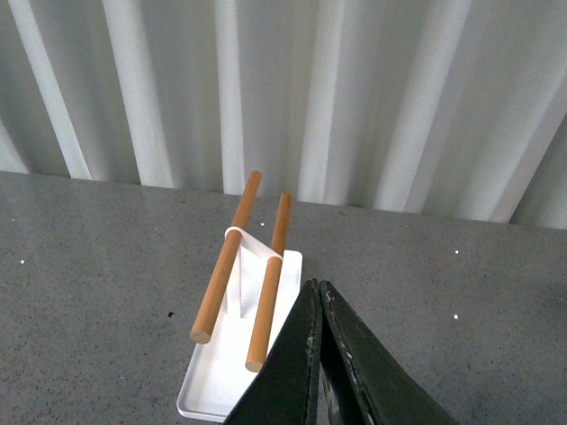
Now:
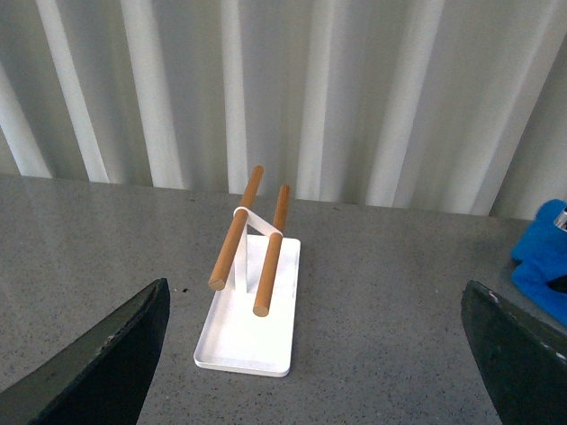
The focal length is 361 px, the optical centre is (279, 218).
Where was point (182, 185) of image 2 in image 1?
[172, 184]
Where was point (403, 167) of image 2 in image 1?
[418, 170]
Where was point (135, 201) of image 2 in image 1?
[119, 202]
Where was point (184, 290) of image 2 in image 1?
[170, 314]
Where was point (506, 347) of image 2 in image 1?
on the gripper
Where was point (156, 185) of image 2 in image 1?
[143, 183]
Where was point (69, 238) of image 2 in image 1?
[43, 247]
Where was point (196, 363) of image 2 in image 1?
[180, 411]
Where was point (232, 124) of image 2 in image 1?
[227, 119]
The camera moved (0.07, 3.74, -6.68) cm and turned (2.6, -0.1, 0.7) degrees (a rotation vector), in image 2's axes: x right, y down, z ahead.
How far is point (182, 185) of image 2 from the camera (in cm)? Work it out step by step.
Same point in image 1: (172, 184)
Lens distortion: small
Without the rotation = (172, 184) rotated by (-2.6, 0.1, -0.7) degrees = (173, 202)
Shift in y = 202 − 185 = 17 px
Pixels from centre = 202 − 218 = -16 px
Depth = (focal length × move down − pixels from centre × move ahead) / shift = (361 × 3.74 − (-16) × (-6.68)) / 17 = (1350.14 − 106.88) / 17 = 1243.26 / 17 = 73.1 cm
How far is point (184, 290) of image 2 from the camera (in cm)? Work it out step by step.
Same point in image 1: (170, 314)
Lens distortion: small
Without the rotation = (170, 314) rotated by (-2.6, 0.1, -0.7) degrees = (171, 333)
Shift in y = 333 − 290 = 43 px
Pixels from centre = 333 − 218 = 115 px
Depth = (focal length × move down − pixels from centre × move ahead) / shift = (361 × 3.74 − 115 × (-6.68)) / 43 = (1350.14 − (-768.2)) / 43 = 2118.34 / 43 = 49.3 cm
